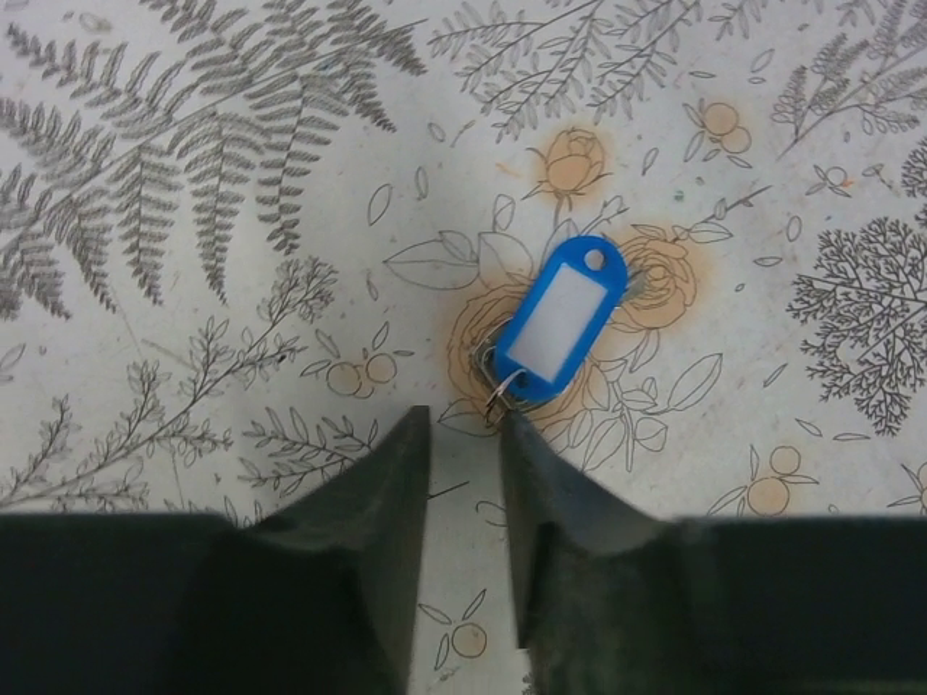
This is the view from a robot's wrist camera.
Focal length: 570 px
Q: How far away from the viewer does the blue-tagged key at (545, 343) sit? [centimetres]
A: 15
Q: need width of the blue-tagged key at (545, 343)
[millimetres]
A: 22
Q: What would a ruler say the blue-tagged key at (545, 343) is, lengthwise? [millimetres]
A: 49
